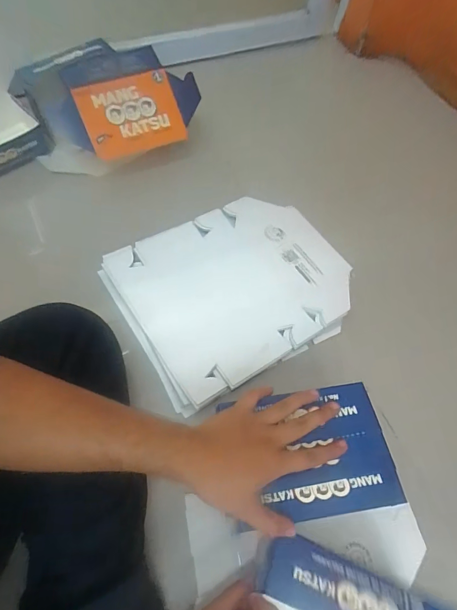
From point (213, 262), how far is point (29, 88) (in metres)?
0.439

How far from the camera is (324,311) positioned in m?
0.580

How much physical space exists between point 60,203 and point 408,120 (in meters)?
0.659

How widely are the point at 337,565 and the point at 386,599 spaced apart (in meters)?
0.048

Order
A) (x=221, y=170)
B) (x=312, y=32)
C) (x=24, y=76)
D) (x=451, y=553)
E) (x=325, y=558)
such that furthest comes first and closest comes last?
1. (x=312, y=32)
2. (x=221, y=170)
3. (x=24, y=76)
4. (x=451, y=553)
5. (x=325, y=558)

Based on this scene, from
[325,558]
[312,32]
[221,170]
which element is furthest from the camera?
[312,32]

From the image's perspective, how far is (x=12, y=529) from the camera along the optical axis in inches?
14.01

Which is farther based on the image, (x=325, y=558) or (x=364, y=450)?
(x=364, y=450)

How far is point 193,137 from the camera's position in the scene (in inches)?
28.92

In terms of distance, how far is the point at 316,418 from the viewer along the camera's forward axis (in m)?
0.391

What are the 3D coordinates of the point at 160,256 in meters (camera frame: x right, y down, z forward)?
(-0.114, -0.079, 0.618)

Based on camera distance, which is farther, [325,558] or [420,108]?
[420,108]

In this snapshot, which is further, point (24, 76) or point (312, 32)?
point (312, 32)

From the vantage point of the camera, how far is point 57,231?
2.368ft

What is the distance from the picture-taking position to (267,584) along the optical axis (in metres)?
0.312

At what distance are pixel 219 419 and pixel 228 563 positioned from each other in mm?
190

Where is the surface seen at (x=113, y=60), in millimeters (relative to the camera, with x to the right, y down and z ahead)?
(-202, -425, 674)

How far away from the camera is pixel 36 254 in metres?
0.704

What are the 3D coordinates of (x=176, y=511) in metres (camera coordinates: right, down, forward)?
(-0.061, 0.242, 0.413)

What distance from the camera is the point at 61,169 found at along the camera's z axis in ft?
2.343

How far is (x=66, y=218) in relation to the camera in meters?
0.729

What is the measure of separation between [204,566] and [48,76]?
0.774 metres

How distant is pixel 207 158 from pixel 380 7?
554 mm
